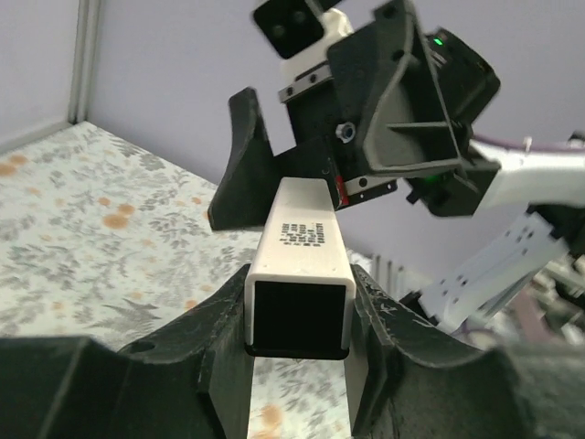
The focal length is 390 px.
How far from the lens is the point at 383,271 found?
0.868 m

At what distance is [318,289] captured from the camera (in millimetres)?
102

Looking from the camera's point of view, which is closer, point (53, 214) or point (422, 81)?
point (422, 81)

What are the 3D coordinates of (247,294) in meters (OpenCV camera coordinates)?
(-0.012, 0.020, 0.104)

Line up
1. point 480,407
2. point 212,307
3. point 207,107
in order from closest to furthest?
1. point 480,407
2. point 212,307
3. point 207,107

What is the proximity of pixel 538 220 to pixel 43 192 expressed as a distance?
0.749 m

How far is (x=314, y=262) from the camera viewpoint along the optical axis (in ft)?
0.360

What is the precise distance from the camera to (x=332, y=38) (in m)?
0.262

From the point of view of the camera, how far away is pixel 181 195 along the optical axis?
2.641 ft

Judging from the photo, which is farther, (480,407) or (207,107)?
(207,107)

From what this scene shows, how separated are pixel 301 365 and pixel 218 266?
0.219 meters

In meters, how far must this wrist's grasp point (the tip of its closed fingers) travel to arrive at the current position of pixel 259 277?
0.049

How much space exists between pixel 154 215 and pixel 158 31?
14.36 inches

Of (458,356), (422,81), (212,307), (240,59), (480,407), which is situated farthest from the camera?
(240,59)

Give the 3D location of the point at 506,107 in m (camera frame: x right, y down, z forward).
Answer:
(0.392, -0.205, 0.697)

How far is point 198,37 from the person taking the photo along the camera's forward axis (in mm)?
768

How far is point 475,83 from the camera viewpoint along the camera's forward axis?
11.04 inches

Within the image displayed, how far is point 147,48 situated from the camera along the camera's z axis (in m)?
0.802

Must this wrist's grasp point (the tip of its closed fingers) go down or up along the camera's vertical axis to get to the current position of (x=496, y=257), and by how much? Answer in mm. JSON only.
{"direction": "down", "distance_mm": 30}

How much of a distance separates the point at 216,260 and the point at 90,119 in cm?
48.2

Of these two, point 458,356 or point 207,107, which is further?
point 207,107

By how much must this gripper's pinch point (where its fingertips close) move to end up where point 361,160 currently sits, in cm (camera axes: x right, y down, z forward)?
(2.3, -4.4, 0.8)

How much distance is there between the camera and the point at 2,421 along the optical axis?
1.22 inches

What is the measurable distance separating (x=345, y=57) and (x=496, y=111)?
591 millimetres

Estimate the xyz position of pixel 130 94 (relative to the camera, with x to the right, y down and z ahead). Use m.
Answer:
(-0.347, -0.268, 0.859)

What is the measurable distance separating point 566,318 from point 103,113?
1.216 m

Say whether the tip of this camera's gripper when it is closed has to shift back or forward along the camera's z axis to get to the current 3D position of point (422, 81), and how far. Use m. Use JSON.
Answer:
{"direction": "forward", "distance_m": 0.063}
